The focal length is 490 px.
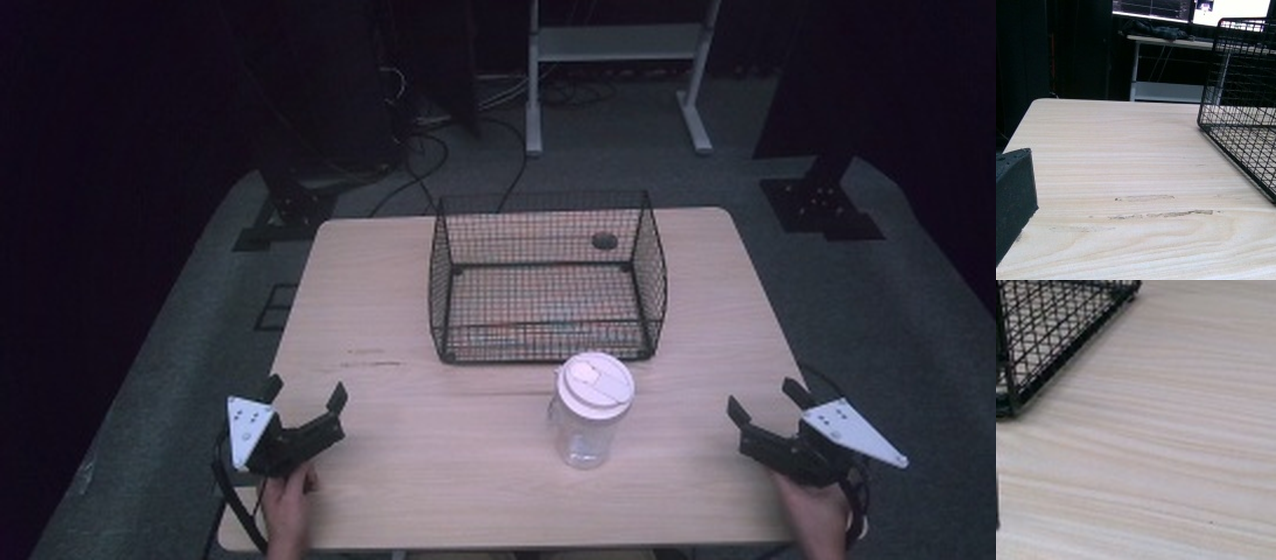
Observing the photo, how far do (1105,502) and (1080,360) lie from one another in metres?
0.125

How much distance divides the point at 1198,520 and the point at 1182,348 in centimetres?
15.3

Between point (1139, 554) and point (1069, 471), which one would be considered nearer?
point (1139, 554)

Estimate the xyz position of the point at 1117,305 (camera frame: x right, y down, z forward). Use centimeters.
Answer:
(-1.4, -8.3, 35.3)

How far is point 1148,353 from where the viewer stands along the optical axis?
31.1cm

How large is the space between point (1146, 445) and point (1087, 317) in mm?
155

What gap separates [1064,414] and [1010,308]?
0.479 ft

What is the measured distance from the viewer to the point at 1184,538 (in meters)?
0.183

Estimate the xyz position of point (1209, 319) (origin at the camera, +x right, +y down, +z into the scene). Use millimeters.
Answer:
(54, -75, 362)

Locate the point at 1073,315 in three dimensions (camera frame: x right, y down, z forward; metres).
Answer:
(-0.045, -0.077, 0.356)

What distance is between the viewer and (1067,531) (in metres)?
0.184

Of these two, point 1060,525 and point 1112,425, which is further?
point 1112,425

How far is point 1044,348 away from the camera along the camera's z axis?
1.012ft

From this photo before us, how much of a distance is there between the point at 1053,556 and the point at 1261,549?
7.5 cm

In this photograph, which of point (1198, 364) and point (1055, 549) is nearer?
point (1055, 549)

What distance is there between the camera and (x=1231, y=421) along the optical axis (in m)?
0.250

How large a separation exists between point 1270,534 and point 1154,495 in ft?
0.155

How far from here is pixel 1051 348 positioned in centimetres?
30.5

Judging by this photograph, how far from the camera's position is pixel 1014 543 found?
179mm

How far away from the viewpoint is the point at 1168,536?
0.604 ft

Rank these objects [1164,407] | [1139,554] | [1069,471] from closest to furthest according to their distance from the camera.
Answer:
[1139,554]
[1069,471]
[1164,407]

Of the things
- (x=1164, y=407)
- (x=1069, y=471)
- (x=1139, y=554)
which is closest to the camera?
(x=1139, y=554)

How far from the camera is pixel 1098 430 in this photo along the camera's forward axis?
24.0cm
